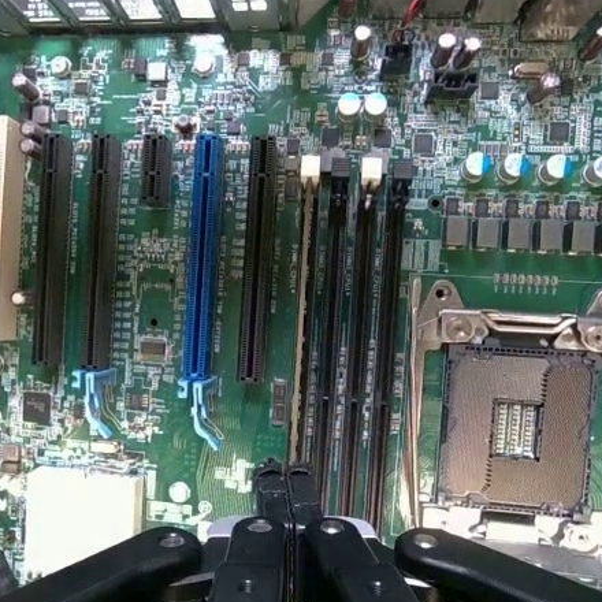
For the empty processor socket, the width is 1.9 inches.
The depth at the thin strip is 7.3 inches.
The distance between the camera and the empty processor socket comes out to 7.5 inches.
